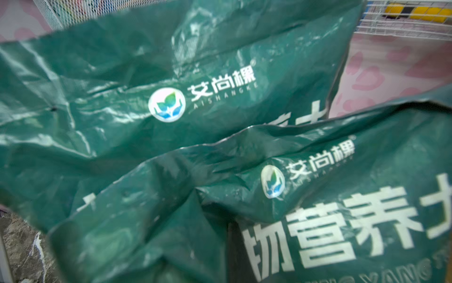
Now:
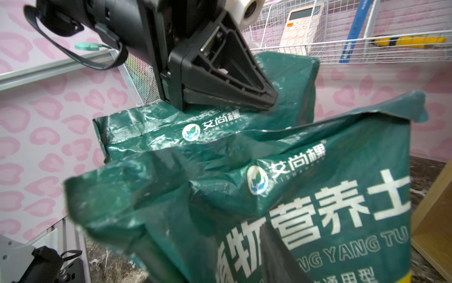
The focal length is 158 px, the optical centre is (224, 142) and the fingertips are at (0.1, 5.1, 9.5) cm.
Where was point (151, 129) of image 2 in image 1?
[76, 98]
